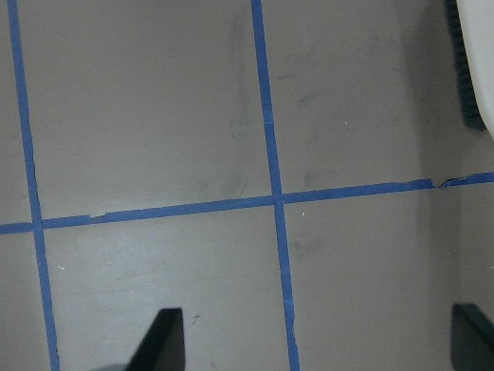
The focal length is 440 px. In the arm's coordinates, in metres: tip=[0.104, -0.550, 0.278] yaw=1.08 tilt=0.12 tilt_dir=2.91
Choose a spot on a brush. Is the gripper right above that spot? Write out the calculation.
Brush: pixel (475, 9)
Going straight down, the gripper lands at: (305, 221)
Gap right in the picture: about 0.150 m
Gap up in the picture: about 0.189 m
Picture right, in the arm's axes = (cos(yaw), sin(yaw)) = (cos(1.08), sin(1.08)) = (0.471, 0.882)
Picture up, in the arm's axes = (-sin(yaw), cos(yaw)) = (-0.882, 0.471)
Move = gap right * picture right + gap up * picture up = 0.150 * (0.471, 0.882) + 0.189 * (-0.882, 0.471) = (-0.096, 0.221) m
New position = tip + move = (0.104, -0.550) + (-0.096, 0.221) = (0.008, -0.329) m
Distance to move = sqrt((-0.096)^2 + 0.221^2) = 0.241 m
Lined up (within 0.02 m)? 0.241 >= 0.02, so no
